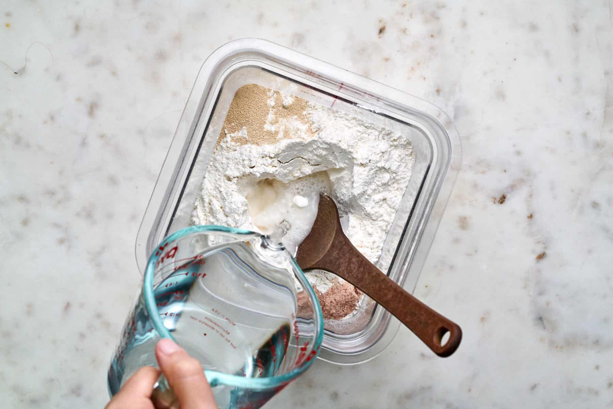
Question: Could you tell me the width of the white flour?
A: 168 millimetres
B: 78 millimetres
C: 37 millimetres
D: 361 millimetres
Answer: A

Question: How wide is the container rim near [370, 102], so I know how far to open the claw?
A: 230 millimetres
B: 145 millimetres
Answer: A

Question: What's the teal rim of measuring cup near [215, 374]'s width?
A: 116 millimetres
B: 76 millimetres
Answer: A

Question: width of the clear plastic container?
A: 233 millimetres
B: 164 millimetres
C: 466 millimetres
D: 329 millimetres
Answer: A

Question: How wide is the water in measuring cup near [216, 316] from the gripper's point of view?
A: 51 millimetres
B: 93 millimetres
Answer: B

